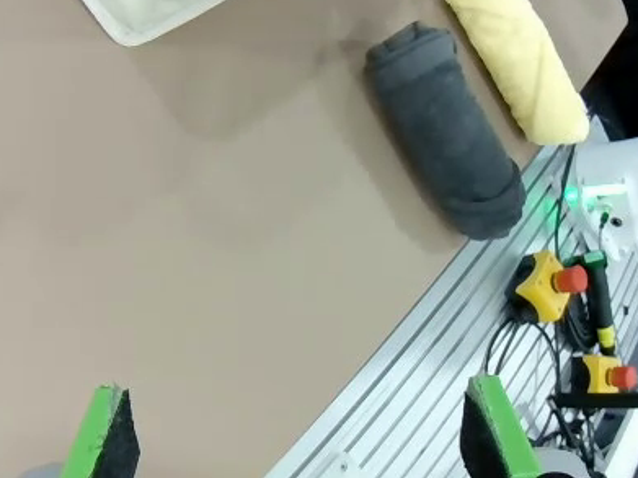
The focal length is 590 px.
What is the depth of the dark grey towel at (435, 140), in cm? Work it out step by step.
Physical size ≈ 7.8 cm
Edges: (407, 155), (484, 117)
Size in pixels = √((484 − 407)² + (155 − 117)²) = 86 px
Distance from the camera = focal length × physical size ÷ size in pixels = 590 × 7.8 ÷ 86 = 53.5 cm
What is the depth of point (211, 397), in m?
0.409
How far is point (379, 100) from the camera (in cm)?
53.2
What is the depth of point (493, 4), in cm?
56.7
